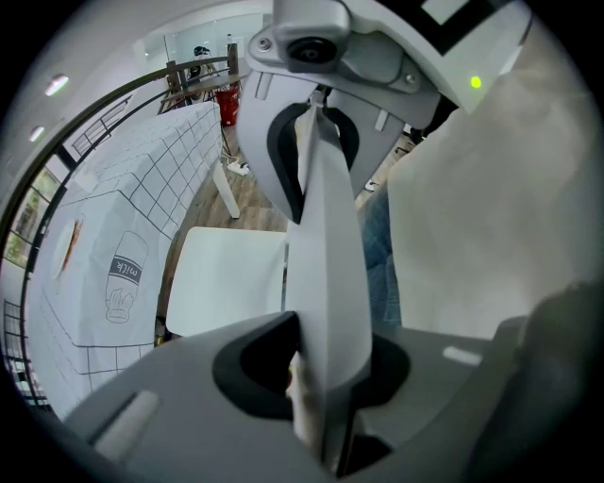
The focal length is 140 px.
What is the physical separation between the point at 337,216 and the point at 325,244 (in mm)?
20

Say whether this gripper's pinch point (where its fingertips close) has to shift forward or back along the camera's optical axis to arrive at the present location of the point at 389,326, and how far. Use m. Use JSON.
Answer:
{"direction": "back", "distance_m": 0.038}

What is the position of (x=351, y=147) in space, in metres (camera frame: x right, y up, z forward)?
(0.029, 0.059, 0.078)

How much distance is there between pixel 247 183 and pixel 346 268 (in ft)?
4.324

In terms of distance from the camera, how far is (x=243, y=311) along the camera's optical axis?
0.382m

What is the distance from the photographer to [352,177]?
0.300ft

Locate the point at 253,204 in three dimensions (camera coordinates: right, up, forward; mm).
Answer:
(-412, 295, 1067)

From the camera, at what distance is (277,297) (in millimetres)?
415

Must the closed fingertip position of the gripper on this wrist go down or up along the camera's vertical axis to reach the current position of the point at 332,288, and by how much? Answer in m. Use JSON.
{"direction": "up", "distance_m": 0.031}

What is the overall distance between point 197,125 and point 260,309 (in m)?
0.650

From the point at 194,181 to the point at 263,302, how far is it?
18.61 inches

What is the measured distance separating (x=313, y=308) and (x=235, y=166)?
4.972 ft

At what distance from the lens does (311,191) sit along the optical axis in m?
0.110

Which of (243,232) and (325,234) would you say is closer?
(325,234)

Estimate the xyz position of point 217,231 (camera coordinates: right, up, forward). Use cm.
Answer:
(-32.8, 3.7, 48.1)

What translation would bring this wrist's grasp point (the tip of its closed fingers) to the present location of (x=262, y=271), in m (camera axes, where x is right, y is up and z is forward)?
(-0.145, -0.043, 0.332)

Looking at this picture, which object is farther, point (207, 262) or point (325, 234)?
point (207, 262)

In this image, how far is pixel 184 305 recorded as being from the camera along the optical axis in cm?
35.3

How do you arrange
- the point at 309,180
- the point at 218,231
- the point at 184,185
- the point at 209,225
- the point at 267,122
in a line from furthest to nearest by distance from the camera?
the point at 209,225 → the point at 218,231 → the point at 184,185 → the point at 309,180 → the point at 267,122

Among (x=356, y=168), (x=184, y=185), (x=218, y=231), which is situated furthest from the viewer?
(x=218, y=231)

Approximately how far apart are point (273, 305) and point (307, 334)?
0.361m

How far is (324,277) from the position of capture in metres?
0.069

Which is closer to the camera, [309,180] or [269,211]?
[309,180]

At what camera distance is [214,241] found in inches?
18.24

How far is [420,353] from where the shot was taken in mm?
40

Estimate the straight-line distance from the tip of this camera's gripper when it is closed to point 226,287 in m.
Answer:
0.401

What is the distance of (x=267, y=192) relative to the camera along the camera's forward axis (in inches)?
4.10
